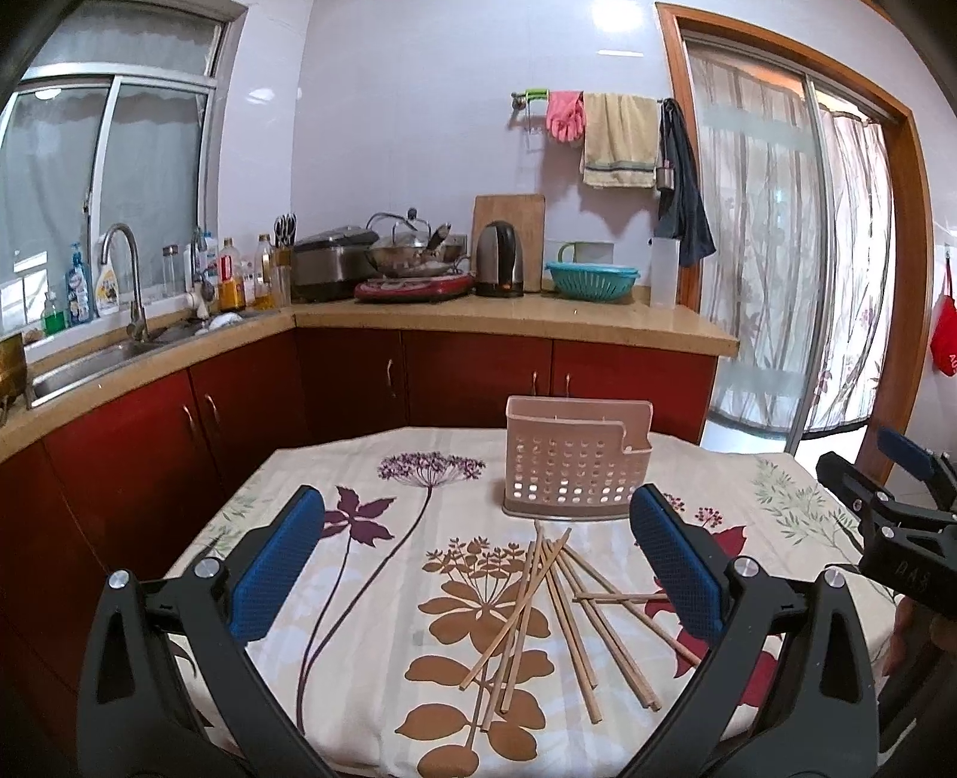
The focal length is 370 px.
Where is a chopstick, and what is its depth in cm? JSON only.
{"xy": [556, 549], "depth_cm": 38.5}
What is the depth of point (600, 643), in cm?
26.8
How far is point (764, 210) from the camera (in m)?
1.046
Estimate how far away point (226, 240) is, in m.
1.015
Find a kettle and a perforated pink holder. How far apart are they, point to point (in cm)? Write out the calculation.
Kettle: at (500, 271), depth ≈ 102.1 cm
Perforated pink holder: at (579, 458), depth ≈ 41.3 cm
Gap in the image plane ≈ 41.7 cm
Depth gap = 102.1 − 41.3 = 60.8 cm
Straight-line distance = √(gap in the image plane² + depth gap²) = √(41.7² + 60.8²) = 73.7 cm
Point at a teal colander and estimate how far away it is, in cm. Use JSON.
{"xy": [583, 282], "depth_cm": 98.3}
